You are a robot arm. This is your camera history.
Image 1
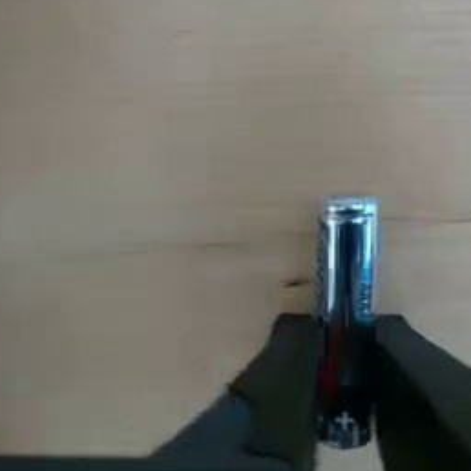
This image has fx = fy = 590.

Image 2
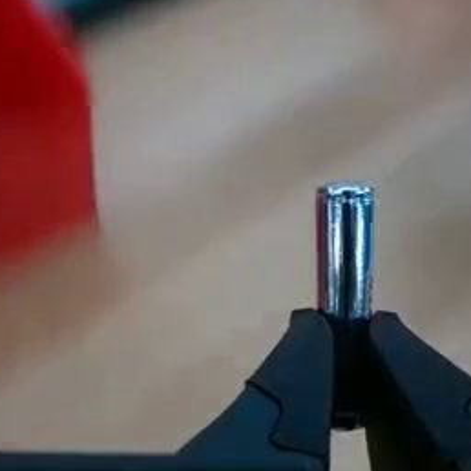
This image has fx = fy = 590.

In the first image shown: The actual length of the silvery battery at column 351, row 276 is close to 0.041 m.
